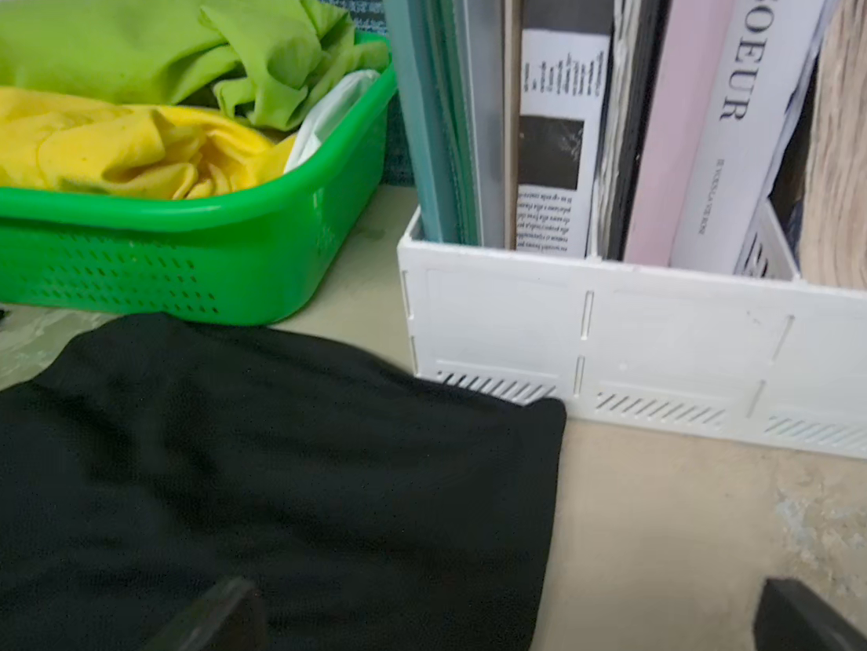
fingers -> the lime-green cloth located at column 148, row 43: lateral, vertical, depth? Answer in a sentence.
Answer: Go 206 millimetres left, 82 millimetres up and 264 millimetres forward.
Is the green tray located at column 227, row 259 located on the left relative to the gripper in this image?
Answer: yes
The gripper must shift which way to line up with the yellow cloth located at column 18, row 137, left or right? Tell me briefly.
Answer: Left, as far as I can tell.
